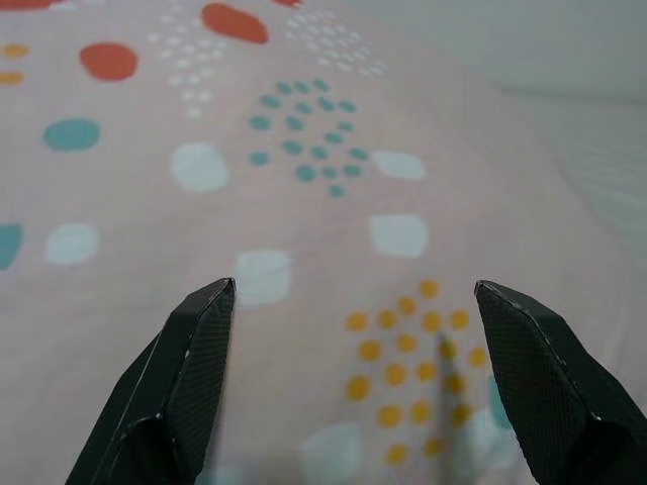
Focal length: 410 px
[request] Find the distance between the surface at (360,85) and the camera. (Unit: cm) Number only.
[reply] 20.9
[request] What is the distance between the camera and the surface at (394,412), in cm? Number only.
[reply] 13.7
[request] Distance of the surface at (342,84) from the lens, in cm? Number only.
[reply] 20.3
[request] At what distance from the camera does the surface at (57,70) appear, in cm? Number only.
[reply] 15.2
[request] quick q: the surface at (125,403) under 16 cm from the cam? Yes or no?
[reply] yes
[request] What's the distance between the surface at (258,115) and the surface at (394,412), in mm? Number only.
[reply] 125
